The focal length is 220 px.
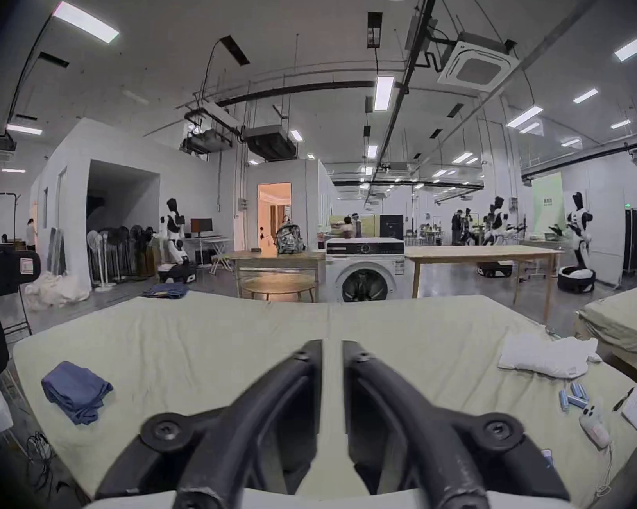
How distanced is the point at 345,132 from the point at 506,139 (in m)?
6.006

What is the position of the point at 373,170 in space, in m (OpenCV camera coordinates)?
(2.158, -3.347, 8.278)

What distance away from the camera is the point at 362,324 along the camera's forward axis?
85.4 centimetres

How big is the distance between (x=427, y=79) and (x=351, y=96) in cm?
251.5

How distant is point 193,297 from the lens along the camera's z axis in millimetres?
1166

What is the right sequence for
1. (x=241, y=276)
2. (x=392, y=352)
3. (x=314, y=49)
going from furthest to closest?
1. (x=314, y=49)
2. (x=241, y=276)
3. (x=392, y=352)

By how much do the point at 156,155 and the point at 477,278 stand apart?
7.499 m

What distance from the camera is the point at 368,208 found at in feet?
27.369

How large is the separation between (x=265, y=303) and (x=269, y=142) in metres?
5.427

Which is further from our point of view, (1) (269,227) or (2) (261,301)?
(1) (269,227)

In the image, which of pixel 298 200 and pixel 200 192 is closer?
pixel 200 192

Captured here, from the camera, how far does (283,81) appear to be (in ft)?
16.161

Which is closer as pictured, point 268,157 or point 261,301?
point 261,301

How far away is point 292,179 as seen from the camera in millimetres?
6627

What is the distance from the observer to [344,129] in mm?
7949

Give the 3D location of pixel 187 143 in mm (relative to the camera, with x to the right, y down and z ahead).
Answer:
(-3724, -3046, 5060)

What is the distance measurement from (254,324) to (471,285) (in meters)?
3.758

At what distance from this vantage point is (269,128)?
5.008m

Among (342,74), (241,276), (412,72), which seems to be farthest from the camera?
(342,74)

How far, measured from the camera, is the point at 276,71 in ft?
14.990

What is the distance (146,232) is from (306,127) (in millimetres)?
7130

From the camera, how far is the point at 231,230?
621.1 cm

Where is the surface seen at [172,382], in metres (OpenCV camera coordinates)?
(-0.392, 0.344, 0.450)
